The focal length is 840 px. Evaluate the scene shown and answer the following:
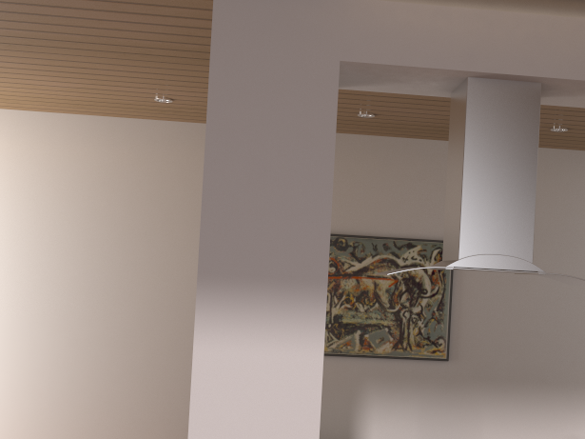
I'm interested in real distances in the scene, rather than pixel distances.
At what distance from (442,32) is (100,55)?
1.87 meters

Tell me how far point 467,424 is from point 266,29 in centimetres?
368

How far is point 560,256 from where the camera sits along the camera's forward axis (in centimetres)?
560

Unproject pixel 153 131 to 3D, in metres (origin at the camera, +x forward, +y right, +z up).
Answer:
(5.57, -0.89, 0.56)

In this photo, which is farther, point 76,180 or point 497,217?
point 76,180

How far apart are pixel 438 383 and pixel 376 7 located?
3.43 meters

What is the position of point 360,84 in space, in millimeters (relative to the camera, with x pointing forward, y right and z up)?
(2955, 237, 470)

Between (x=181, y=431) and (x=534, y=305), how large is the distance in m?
2.48

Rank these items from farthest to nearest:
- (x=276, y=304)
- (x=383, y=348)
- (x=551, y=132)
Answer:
(x=383, y=348) > (x=551, y=132) > (x=276, y=304)

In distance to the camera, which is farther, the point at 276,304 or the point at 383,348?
the point at 383,348

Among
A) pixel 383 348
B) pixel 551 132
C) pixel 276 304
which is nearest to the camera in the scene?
pixel 276 304

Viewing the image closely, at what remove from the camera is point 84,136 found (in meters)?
5.56

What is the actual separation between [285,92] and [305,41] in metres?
0.17

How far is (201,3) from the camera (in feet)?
10.1

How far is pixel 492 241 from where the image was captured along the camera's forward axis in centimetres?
271

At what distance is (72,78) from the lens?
14.7 feet

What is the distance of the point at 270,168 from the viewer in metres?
2.63

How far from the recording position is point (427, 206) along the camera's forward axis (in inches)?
220

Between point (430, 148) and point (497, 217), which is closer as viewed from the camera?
point (497, 217)

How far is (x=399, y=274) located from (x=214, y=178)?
312 cm

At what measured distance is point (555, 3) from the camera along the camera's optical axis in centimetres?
272

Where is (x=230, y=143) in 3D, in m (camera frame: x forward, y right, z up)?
(2.63, -0.19, 0.23)

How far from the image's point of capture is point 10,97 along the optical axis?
5140 millimetres
